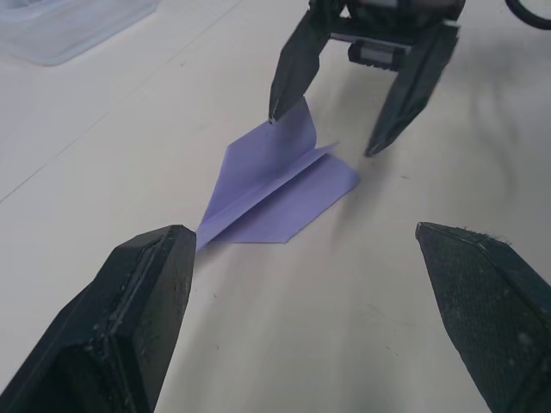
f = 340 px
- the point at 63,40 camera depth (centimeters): 42
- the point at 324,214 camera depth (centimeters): 23
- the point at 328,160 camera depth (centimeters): 25
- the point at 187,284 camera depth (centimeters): 9
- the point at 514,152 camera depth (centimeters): 24
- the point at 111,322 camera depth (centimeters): 6
